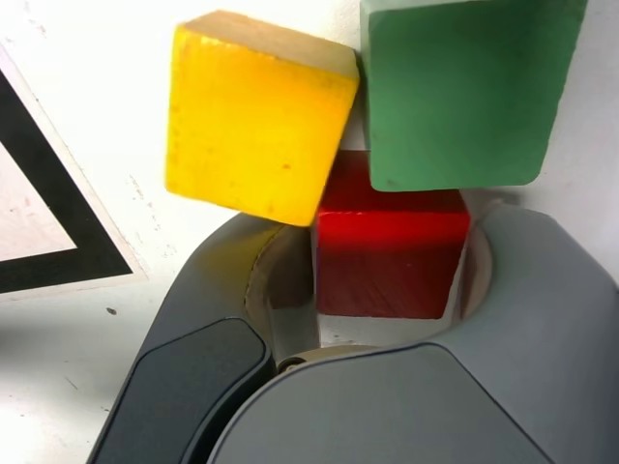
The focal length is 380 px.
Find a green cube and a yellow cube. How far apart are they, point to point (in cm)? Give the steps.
Green cube: at (467, 76), depth ~ 7.6 cm
Yellow cube: at (263, 96), depth ~ 8.3 cm
Difference across the image ~ 4.2 cm
Depth difference = 8.3 - 7.6 = 0.7 cm
Distance = sqrt(difference across the image**2 + depth difference**2) = sqrt(4.2**2 + 0.7**2) = 4.3 cm
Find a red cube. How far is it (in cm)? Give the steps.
Location: (388, 246)
Edges: (316, 224), (457, 267)
Size in pixels = sqrt((457 - 316)**2 + (267 - 224)**2) = 147 px
Actual size ~ 4.0 cm
Depth = focal length * actual size / size in pixels = 380 * 4.0 / 147 = 10.3 cm
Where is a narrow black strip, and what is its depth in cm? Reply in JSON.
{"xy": [95, 260], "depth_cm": 16.9}
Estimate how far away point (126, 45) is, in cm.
11.6
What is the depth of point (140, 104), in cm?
12.6
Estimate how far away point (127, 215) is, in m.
0.153
